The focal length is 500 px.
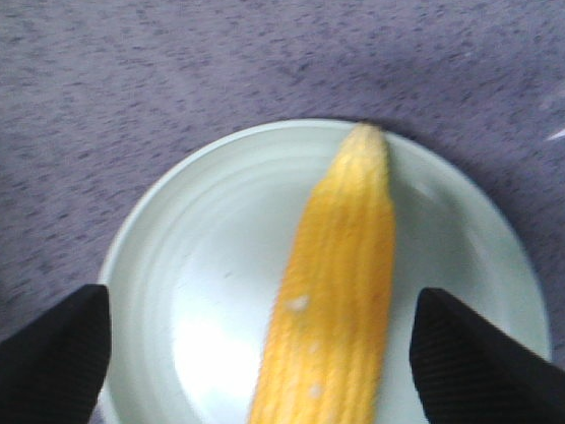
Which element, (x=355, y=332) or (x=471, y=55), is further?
(x=471, y=55)

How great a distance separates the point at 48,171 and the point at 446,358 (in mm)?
227

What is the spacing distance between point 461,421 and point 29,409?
2.83 inches

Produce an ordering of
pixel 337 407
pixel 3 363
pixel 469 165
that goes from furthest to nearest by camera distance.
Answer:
pixel 469 165 → pixel 337 407 → pixel 3 363

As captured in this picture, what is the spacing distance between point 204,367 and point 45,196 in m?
0.120

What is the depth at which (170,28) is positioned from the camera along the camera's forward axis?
0.263 meters

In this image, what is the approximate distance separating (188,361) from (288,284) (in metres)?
0.072

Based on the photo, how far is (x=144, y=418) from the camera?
0.233 metres

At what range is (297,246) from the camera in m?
0.215

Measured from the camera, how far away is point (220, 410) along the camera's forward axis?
244 mm

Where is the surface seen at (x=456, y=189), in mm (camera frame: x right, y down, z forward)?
(78, -10, 229)

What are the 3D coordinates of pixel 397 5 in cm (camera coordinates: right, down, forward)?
(5.9, -10.6, 26.1)

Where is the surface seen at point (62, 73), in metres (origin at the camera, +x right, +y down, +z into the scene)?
(-0.116, -0.073, 0.263)

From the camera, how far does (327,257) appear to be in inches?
8.10

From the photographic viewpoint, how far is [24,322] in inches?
10.03

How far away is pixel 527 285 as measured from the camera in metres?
0.224

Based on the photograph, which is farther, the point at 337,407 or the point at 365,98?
the point at 365,98

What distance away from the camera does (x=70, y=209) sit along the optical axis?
0.846ft

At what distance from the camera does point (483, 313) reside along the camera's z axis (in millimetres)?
232

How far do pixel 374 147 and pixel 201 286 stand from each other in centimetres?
10.6

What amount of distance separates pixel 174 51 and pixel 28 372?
21.4 cm

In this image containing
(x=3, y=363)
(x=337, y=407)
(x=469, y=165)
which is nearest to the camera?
(x=3, y=363)

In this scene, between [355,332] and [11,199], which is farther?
[11,199]
